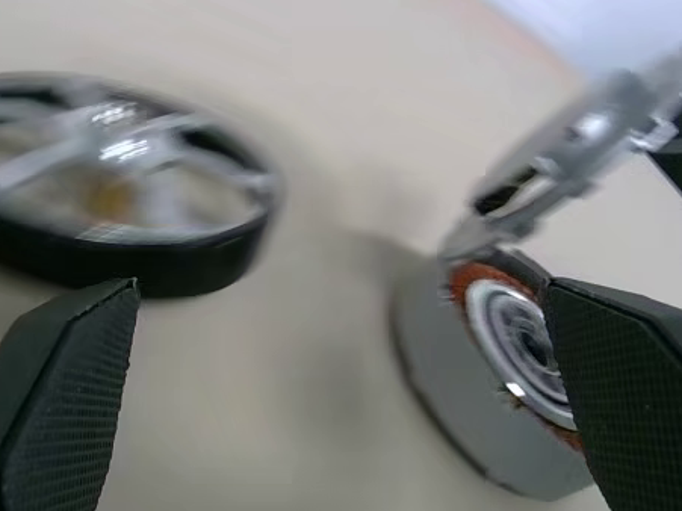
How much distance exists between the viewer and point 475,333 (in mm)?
182

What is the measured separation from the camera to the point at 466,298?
0.628 ft

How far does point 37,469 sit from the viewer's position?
2.34 inches

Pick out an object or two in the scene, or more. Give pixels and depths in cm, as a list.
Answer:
- rotor (97, 203): 14.6 cm
- housing (504, 356): 18.4 cm

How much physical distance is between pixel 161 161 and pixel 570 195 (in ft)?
0.361

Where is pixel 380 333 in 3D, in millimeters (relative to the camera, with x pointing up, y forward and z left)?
(-27, 208, -13)

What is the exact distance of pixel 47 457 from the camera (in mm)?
62

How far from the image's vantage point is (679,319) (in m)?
0.078

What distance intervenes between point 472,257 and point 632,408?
133mm

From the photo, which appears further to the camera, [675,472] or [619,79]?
[619,79]

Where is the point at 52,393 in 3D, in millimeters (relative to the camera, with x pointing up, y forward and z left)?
(-15, 63, 32)

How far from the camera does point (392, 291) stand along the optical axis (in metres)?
0.228

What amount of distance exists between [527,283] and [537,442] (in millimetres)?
72

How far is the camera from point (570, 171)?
0.506ft

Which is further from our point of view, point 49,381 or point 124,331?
point 124,331

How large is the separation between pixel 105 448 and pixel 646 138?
14.1cm

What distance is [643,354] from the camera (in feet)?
0.250

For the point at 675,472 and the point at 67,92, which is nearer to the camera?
the point at 675,472
